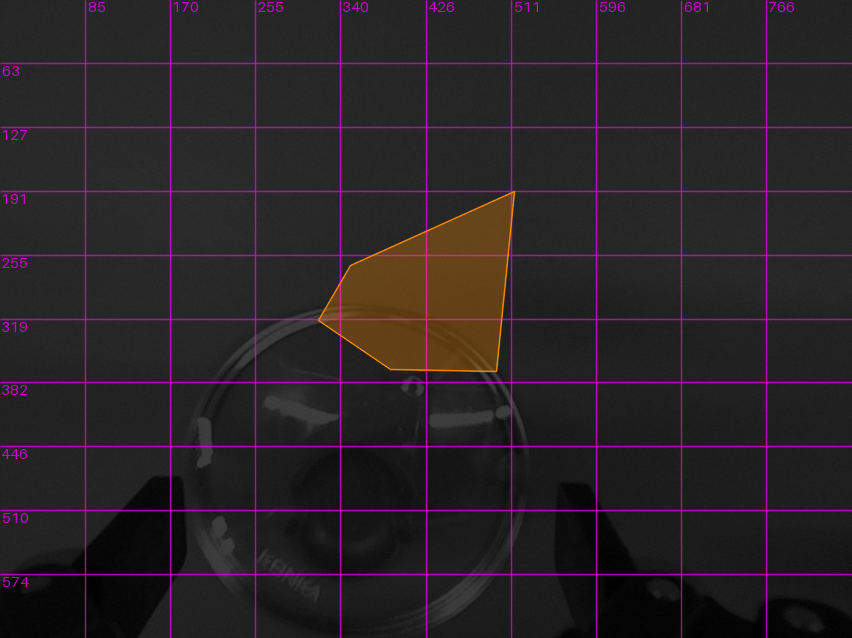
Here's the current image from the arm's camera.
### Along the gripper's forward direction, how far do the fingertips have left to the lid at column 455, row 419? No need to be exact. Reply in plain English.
That'd be 16 cm.

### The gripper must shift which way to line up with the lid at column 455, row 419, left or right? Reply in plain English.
Right, judging by the image.

